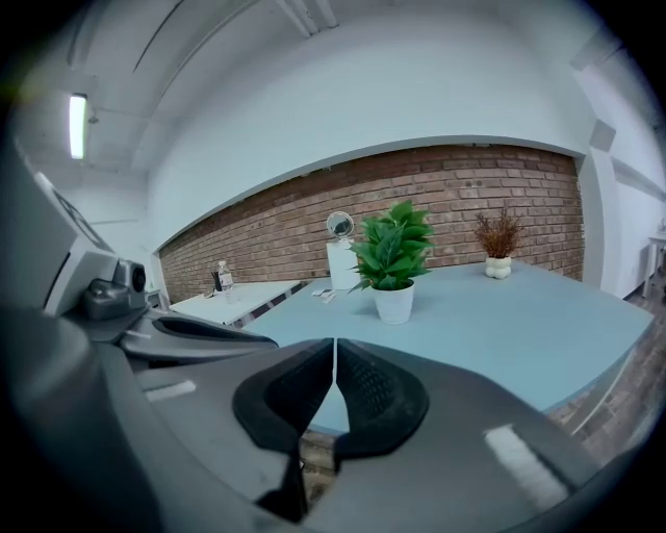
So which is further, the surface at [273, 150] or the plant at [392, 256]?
the surface at [273, 150]

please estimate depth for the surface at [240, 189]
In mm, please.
913 mm

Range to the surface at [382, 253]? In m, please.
0.309 m

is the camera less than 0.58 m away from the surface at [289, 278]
no

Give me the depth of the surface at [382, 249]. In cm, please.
30.5 cm

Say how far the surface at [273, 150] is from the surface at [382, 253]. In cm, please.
93.7 cm

